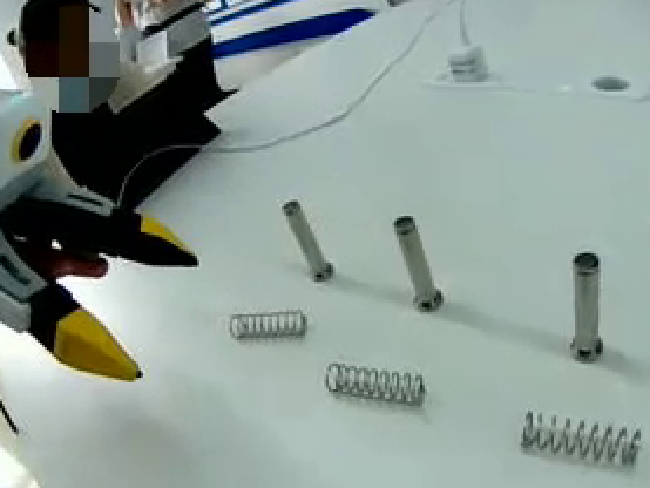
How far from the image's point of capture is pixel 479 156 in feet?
1.300

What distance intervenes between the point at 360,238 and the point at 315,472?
0.609 feet

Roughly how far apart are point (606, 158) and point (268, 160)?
1.173 feet

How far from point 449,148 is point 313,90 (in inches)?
14.15

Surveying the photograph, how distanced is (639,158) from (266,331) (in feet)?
0.985

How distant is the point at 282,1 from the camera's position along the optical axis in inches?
121.78

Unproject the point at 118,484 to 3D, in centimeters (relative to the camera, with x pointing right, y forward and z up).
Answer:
(-13.0, 25.4, -13.9)

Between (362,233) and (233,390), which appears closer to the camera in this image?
(233,390)

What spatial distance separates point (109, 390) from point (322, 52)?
2.581 ft

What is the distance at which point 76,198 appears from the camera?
293 mm

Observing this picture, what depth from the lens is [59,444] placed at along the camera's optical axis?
0.303 m

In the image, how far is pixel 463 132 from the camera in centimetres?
44.2

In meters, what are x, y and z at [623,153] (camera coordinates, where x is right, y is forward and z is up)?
(0.227, 0.329, 0.076)

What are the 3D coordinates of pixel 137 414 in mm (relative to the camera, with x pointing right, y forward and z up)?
(-127, 297, -108)

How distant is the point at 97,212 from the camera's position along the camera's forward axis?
0.293m

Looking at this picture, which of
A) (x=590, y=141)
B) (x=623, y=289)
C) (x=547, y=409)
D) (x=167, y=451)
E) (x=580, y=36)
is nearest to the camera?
(x=547, y=409)

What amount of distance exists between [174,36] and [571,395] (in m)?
2.323

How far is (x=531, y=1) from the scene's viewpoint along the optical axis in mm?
834

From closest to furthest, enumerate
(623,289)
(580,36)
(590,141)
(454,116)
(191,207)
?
(623,289) → (590,141) → (454,116) → (191,207) → (580,36)

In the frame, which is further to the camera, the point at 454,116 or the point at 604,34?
the point at 604,34

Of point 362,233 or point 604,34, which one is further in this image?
point 604,34

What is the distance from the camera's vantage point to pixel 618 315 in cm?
21.8

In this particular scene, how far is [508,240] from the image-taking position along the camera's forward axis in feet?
0.977
